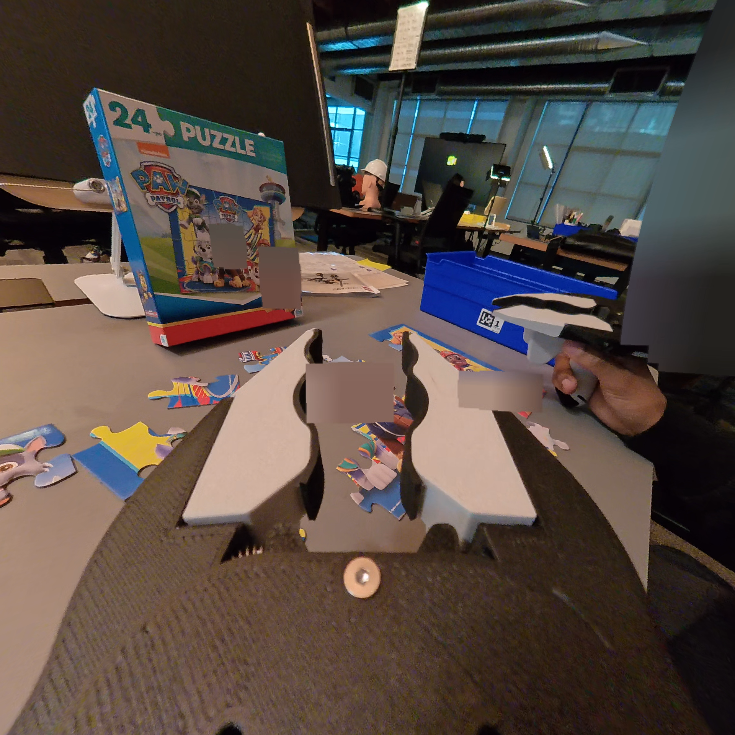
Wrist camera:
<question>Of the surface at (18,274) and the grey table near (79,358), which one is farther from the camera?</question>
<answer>The surface at (18,274)</answer>
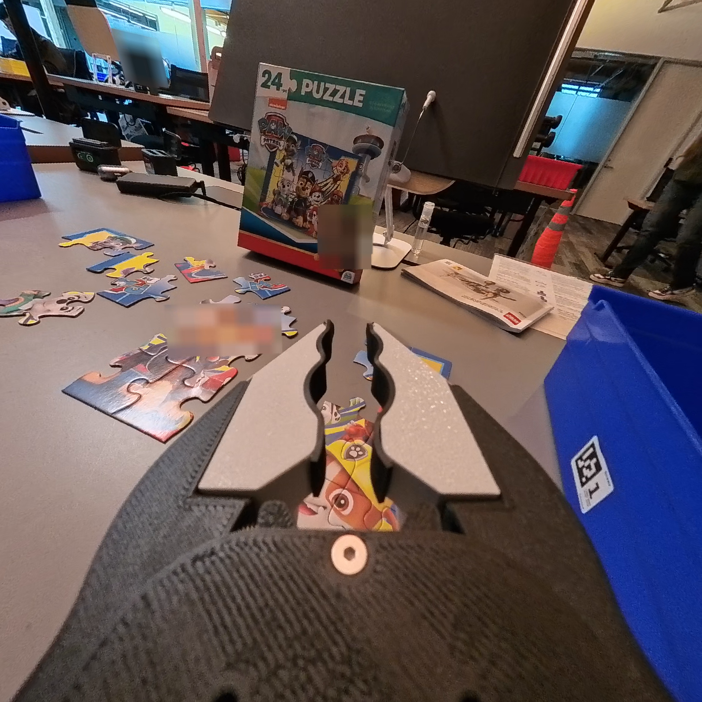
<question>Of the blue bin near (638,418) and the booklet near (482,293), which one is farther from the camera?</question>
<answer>The booklet</answer>
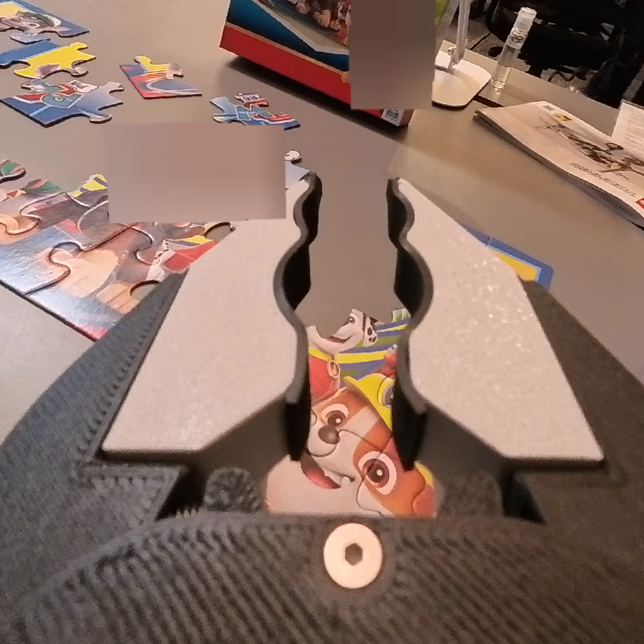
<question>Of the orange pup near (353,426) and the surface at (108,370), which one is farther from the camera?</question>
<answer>The orange pup near (353,426)</answer>
